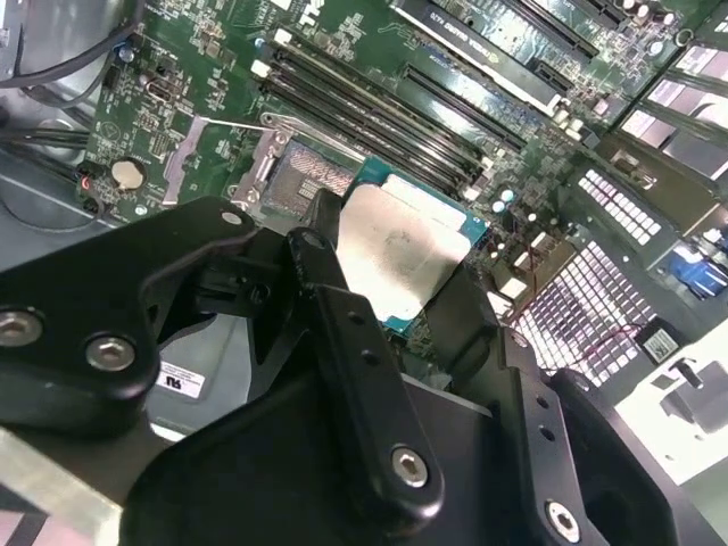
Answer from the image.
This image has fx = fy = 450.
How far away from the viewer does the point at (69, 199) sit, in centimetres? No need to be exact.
31
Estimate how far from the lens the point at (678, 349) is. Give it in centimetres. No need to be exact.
19
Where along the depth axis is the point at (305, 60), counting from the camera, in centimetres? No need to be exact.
26
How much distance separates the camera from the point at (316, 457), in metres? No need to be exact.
0.07
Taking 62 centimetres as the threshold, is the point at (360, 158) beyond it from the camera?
no
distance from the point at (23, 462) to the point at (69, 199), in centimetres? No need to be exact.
32
